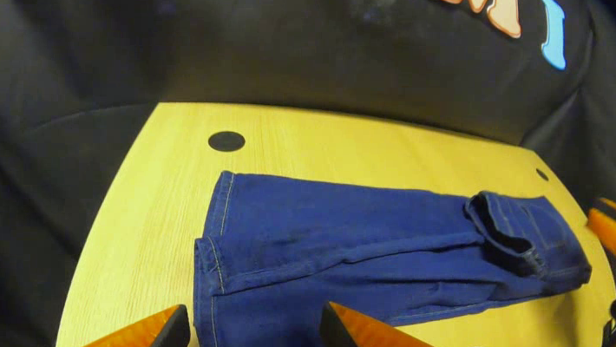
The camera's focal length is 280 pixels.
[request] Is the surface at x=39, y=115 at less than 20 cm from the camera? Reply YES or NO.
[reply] NO.
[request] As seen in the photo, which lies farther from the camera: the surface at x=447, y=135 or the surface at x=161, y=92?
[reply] The farther one is the surface at x=447, y=135.
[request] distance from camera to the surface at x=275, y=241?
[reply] The depth is 25.6 cm.
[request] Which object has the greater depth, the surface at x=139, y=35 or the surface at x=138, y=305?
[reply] The surface at x=139, y=35 sits farther back.
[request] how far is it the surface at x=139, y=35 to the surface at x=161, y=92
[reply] ~12.6 cm
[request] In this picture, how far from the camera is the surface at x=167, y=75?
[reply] Estimated at 37.8 cm.
